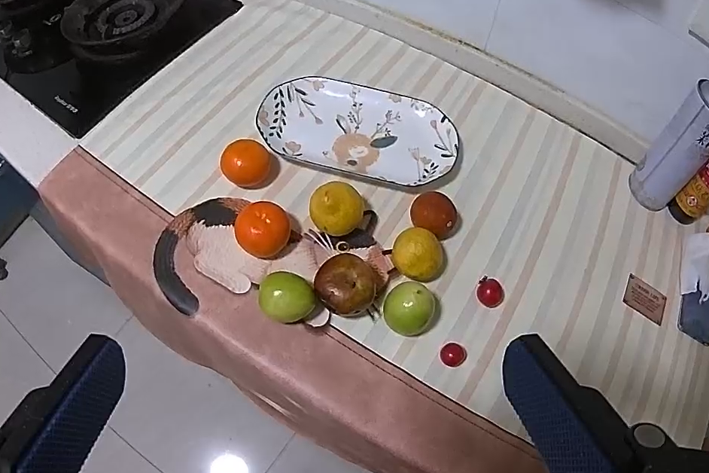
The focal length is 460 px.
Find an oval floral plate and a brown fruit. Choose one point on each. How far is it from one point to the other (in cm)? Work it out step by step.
Oval floral plate: at (331, 123), depth ≈ 63.2 cm
Brown fruit: at (431, 212), depth ≈ 51.2 cm
Difference in the image plane ≈ 16.1 cm
Depth difference = 63.2 − 51.2 = 12.0 cm
Straight-line distance = √(difference in the image plane² + depth difference²) = √(16.1² + 12.0²) = 20.1 cm
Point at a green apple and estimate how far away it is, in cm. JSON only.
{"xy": [411, 303], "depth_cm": 44.9}
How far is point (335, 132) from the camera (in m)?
0.625
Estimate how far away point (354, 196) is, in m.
0.518
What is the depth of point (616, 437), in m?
0.068
